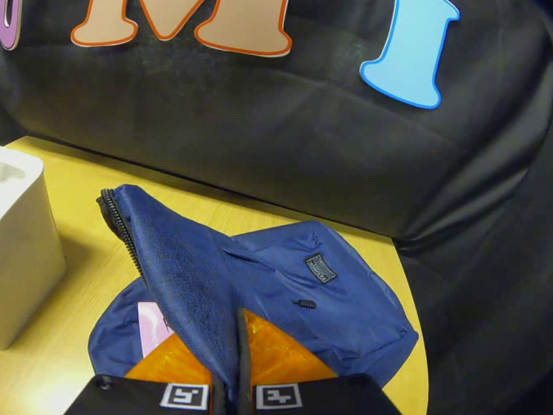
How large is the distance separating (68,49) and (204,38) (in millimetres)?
270

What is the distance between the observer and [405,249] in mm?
624

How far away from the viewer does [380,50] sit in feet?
1.081

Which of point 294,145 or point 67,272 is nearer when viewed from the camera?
point 67,272

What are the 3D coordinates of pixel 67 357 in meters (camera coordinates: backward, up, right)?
(-0.182, -0.206, -0.231)

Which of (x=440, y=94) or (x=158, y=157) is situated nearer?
(x=440, y=94)

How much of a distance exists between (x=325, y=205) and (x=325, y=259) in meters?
0.209

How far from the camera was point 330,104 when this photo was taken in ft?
1.322

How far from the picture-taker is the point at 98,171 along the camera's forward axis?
1.628ft

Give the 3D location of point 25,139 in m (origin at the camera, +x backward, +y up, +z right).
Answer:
(-0.468, 0.226, -0.712)

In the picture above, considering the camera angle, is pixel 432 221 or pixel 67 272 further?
pixel 432 221

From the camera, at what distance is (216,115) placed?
421 mm

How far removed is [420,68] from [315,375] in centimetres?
48.6

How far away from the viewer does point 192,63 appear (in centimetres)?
34.9

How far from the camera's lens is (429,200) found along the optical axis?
0.523 m

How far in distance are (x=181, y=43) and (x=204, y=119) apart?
0.532 feet

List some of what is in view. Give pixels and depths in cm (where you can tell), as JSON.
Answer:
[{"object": "pink book", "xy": [151, 322]}, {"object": "yellow wooden table", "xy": [69, 170], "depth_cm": 45.5}]

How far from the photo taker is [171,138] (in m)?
0.456
